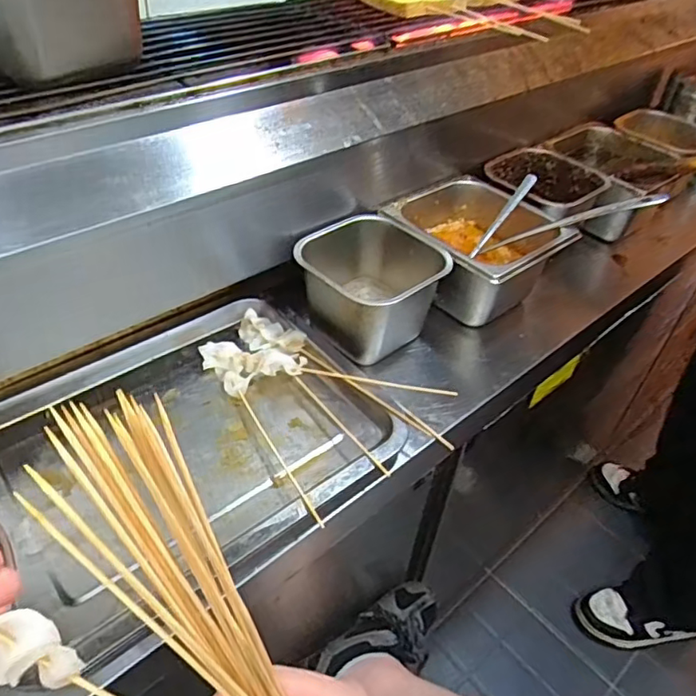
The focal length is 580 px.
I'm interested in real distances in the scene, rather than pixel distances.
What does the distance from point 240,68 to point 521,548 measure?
109.4 cm

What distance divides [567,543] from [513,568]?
0.451 feet

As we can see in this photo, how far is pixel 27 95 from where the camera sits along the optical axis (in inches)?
18.45

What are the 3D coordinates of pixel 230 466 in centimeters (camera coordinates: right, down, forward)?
(-10.0, 10.1, 49.8)

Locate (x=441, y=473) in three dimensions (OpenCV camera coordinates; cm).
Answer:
(10.9, 14.7, 68.1)

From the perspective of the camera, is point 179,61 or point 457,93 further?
point 457,93

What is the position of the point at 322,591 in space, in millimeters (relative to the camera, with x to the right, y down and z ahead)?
(-28, 261, 625)

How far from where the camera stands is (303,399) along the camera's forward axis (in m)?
0.559

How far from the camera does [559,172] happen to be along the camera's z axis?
2.521 ft

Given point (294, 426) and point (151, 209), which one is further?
point (294, 426)

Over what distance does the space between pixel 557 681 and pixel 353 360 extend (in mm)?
843

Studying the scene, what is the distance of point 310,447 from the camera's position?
516 millimetres

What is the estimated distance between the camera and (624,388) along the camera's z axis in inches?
48.65

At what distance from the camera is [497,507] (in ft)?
4.249

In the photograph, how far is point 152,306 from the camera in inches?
27.23

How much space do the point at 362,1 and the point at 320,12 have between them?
0.209 ft

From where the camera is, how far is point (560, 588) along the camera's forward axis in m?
1.181

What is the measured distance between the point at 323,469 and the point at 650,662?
0.940m

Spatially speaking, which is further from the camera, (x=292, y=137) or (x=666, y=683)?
(x=666, y=683)

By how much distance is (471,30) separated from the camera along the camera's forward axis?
2.334 feet

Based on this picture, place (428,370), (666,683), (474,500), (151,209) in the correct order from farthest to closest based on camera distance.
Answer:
(474,500) > (666,683) > (428,370) > (151,209)

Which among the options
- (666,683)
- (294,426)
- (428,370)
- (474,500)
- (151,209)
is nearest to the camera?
(151,209)

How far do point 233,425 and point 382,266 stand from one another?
246 mm
